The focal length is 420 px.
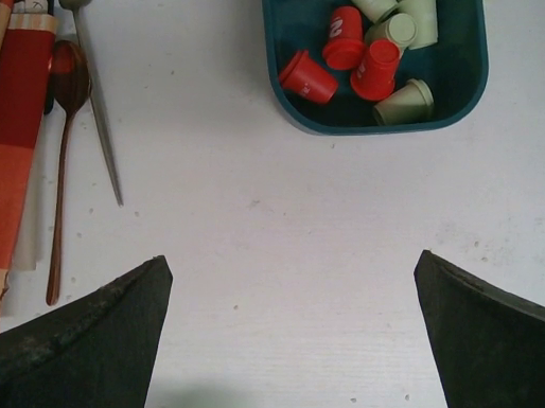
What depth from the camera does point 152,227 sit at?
34.9cm

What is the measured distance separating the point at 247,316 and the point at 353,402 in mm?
119

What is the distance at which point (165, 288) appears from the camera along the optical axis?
0.139 m

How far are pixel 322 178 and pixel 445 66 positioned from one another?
0.140 m

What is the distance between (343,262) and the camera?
0.363m

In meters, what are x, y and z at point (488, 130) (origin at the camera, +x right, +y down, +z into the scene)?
(0.197, -0.067, 0.379)

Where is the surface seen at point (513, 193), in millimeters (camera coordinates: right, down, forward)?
(220, -10, 379)

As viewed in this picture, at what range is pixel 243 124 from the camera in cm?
35.8

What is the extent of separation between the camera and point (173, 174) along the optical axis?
35.1cm

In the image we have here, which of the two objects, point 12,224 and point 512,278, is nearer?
point 12,224

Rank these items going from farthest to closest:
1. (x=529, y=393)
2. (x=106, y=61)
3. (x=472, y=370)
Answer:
(x=106, y=61), (x=472, y=370), (x=529, y=393)

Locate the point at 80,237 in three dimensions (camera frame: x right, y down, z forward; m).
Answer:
(-0.161, 0.028, 0.343)

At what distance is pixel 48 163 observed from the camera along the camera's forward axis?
0.339m

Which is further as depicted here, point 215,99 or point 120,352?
point 215,99

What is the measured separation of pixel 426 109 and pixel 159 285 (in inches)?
11.15

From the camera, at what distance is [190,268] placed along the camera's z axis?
0.351m

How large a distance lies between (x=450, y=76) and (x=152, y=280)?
315mm

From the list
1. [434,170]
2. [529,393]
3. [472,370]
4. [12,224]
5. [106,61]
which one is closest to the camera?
[529,393]

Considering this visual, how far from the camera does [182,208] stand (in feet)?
1.154

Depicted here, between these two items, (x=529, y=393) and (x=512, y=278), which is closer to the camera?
(x=529, y=393)

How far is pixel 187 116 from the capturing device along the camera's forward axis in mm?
353

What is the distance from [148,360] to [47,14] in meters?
0.329

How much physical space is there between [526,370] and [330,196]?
0.285m
